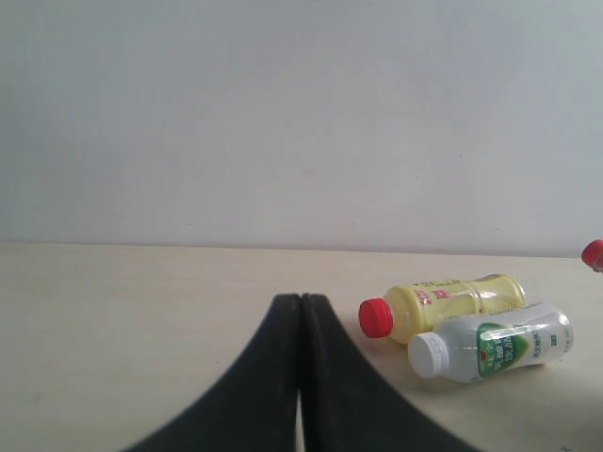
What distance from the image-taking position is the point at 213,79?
626mm

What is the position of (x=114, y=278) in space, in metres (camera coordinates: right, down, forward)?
(-0.234, 0.093, 0.590)

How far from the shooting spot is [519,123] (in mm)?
718

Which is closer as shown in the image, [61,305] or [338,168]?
[61,305]

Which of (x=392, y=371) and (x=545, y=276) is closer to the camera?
(x=392, y=371)

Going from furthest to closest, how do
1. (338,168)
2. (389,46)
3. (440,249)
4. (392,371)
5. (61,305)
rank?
(440,249) > (338,168) > (389,46) > (61,305) > (392,371)

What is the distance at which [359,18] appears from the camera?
0.626m

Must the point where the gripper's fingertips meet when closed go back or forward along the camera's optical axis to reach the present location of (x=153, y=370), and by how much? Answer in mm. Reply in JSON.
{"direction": "forward", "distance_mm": 320}

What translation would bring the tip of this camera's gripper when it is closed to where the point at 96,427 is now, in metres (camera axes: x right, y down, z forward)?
(-0.163, 0.145, 0.253)

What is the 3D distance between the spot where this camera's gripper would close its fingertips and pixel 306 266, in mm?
556

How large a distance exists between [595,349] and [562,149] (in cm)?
33.6

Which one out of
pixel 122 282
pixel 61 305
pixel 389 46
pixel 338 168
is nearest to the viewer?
pixel 61 305

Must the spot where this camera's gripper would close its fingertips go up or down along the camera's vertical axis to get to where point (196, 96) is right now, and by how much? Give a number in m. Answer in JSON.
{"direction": "up", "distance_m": 0.179}

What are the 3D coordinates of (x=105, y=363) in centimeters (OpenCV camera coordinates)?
(-18.3, 15.0, 44.2)

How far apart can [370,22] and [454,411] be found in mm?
483

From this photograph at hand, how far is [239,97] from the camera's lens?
2.099ft

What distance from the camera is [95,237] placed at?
680 mm

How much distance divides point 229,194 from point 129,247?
0.163 m

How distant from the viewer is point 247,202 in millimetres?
697

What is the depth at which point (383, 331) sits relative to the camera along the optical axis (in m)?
0.491

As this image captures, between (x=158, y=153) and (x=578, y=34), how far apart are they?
0.628m

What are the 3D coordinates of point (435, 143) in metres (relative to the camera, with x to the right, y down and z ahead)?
(0.208, -0.094, 0.709)

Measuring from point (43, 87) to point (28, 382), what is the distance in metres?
0.372

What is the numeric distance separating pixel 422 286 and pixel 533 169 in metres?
0.365

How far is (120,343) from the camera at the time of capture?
1.548ft

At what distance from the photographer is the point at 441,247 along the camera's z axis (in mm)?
779
